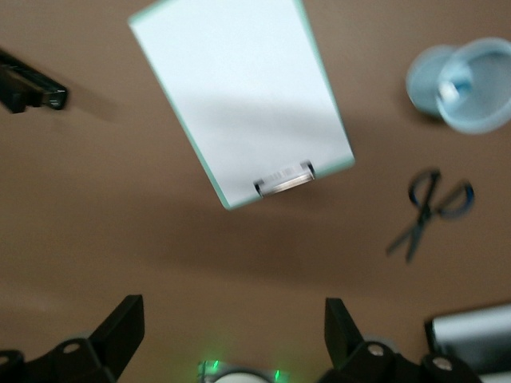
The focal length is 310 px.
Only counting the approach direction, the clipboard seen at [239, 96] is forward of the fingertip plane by 306 mm.
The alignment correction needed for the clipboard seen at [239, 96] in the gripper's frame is 12 mm to the left and 166 mm up.
